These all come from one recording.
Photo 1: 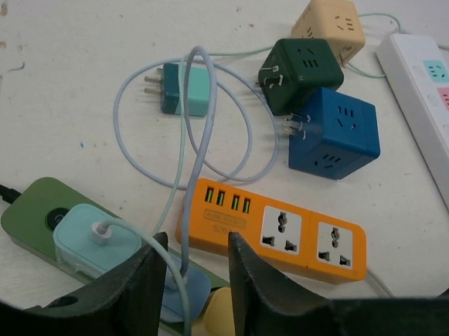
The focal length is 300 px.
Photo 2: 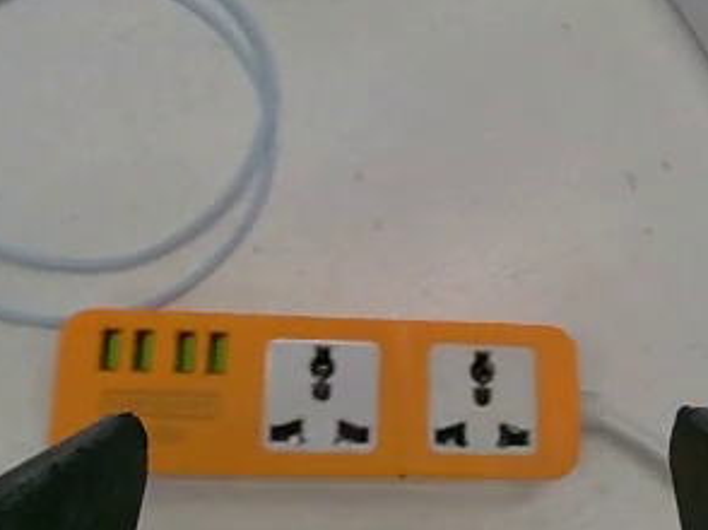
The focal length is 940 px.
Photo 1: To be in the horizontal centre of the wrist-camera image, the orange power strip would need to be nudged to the left.
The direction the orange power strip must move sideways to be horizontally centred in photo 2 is right.
